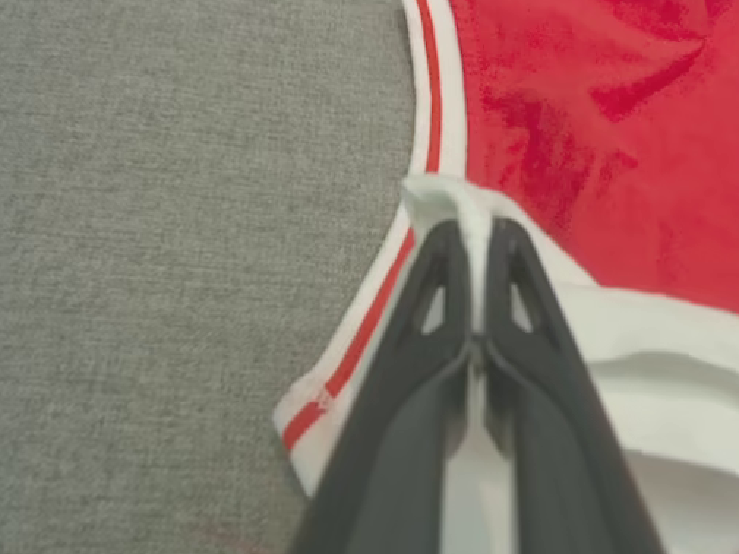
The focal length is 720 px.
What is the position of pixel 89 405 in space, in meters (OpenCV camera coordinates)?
(-0.056, 0.026, 0.155)

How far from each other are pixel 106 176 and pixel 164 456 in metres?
0.071

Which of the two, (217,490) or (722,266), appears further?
(722,266)

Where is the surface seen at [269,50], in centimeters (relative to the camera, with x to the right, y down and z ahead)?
(-2.9, -6.6, 20.7)

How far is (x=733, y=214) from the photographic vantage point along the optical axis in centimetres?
18.8

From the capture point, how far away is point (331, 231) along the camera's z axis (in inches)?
7.06

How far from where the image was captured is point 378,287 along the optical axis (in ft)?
0.566

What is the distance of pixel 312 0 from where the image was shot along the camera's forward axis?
219 mm

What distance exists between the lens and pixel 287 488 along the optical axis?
5.97 inches

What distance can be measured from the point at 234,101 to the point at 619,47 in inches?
4.62

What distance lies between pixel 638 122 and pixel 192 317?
0.135 metres

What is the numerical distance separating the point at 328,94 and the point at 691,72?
0.118m

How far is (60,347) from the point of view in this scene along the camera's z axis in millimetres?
160

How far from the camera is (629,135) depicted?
19.6 cm

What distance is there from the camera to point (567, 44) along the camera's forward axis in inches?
8.24

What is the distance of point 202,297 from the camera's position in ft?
0.552

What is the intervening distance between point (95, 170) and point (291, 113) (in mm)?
51

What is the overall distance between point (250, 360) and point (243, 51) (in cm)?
9.3

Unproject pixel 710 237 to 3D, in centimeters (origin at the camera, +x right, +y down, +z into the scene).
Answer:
(9.1, -1.0, 18.2)
